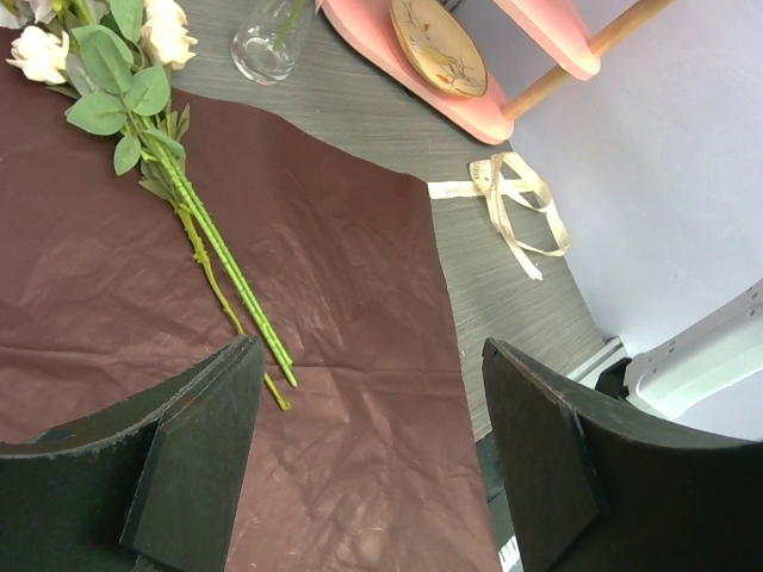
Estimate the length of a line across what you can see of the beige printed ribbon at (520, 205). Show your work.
Actual size ≈ 18.5 cm
Opposite edges: (496, 154), (543, 254)
Size in the image = √((543 - 496)² + (254 - 154)²) = 110 px
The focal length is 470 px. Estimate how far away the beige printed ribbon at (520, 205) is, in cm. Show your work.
Distance = focal length · actual size / size in the image = 470 · 18.5 / 110 = 79.0 cm
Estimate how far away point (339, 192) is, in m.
0.537
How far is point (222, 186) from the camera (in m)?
0.443
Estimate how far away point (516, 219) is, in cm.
76.6
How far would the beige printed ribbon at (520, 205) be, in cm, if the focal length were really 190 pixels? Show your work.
Distance = focal length · actual size / size in the image = 190 · 18.5 / 110 = 32.0 cm
